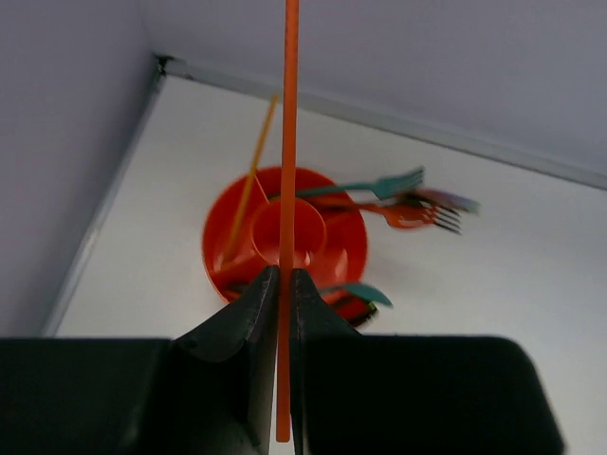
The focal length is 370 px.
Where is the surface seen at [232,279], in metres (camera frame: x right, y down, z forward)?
(-0.058, 0.040, 0.320)

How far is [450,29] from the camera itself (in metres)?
0.371

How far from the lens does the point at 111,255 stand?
0.403 metres

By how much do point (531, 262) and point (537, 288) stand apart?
3.3 centimetres

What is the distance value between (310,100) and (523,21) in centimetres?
25.2

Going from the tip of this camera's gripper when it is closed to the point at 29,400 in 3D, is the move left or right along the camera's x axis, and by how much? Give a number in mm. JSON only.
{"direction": "left", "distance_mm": 17}

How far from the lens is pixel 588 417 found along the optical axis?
0.395 metres

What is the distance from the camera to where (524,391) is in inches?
1.20

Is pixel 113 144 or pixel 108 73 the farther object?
pixel 113 144

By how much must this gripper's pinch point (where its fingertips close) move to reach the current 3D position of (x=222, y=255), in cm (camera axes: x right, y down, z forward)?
(-6.3, 0.3, 18.1)

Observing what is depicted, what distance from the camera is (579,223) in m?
0.477

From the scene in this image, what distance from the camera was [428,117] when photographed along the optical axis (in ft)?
1.612

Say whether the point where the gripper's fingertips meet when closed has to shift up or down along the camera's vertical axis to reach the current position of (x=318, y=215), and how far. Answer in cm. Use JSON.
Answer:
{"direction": "up", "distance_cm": 3.2}

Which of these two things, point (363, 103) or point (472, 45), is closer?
point (472, 45)

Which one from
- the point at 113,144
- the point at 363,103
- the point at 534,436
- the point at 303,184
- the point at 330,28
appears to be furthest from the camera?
the point at 363,103

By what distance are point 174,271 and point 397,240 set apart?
0.259 meters

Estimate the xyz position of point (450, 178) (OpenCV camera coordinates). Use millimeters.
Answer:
(196, -71, 478)

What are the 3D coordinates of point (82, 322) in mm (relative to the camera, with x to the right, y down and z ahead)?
(-223, 92, 378)

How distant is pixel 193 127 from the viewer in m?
0.463

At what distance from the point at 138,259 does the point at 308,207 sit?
0.689 ft

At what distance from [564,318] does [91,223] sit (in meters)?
0.567

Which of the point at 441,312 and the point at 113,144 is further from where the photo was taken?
the point at 113,144

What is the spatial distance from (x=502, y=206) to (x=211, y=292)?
0.376m

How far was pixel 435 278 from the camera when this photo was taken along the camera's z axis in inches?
17.02

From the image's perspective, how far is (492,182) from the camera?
0.483m

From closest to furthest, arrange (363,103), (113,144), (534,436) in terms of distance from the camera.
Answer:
(534,436), (113,144), (363,103)

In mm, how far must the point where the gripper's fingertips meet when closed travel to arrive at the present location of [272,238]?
183
